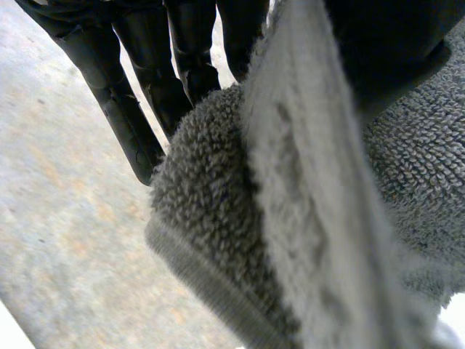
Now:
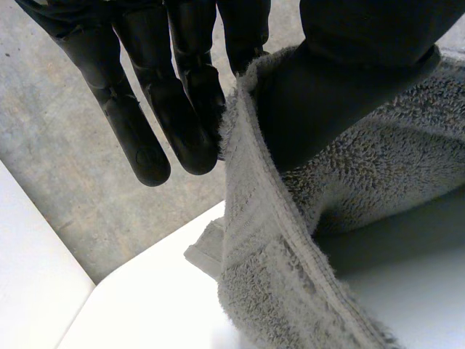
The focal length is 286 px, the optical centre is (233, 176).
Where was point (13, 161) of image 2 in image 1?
[41, 339]
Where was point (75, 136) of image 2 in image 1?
[99, 304]
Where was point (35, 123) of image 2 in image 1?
[63, 298]
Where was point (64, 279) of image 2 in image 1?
out of view
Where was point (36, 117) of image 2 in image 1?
[64, 292]
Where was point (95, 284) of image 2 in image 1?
out of view
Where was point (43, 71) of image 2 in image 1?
[72, 250]
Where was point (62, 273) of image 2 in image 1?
out of view
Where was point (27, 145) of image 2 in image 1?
[55, 320]
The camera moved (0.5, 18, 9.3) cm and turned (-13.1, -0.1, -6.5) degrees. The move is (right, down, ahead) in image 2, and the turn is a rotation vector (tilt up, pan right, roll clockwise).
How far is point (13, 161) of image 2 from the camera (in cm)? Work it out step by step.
Same point in image 1: (41, 339)
Lens distortion: small
With the camera's turn undone = (41, 339) rotated by (13.1, 0.1, 6.5) degrees = (46, 241)
Shift in y = 241 - 161 = 80 px
Pixels from centre = 241 - 176 = 65 px
Depth = (focal length * move down - pixels from centre * move ahead) / shift = (286 * 18 - 65 * 9.3) / 80 = (5148 - 604.5) / 80 = 4543.5 / 80 = 56.8 cm
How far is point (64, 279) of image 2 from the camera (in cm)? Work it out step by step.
Same point in image 1: out of view, so can't triangulate
Estimated depth ~ 51.4 cm
